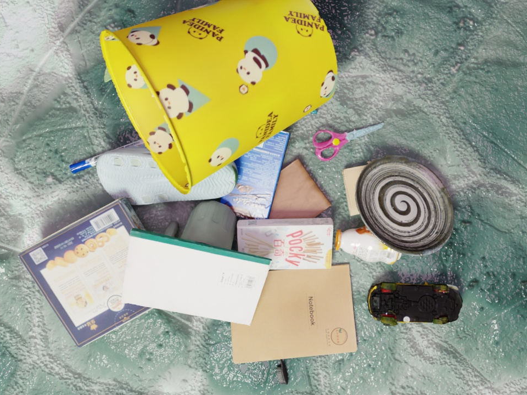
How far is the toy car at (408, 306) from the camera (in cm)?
84.3
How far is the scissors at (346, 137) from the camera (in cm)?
87.8
